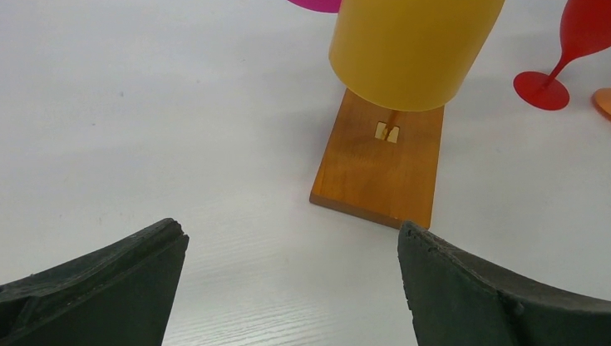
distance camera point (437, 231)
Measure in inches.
14.5 in

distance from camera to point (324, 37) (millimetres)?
527 mm

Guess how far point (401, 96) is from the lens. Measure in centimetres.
20.5 cm

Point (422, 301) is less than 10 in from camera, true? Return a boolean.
True

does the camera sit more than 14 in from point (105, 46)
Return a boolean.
True

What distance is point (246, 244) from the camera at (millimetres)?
343 mm

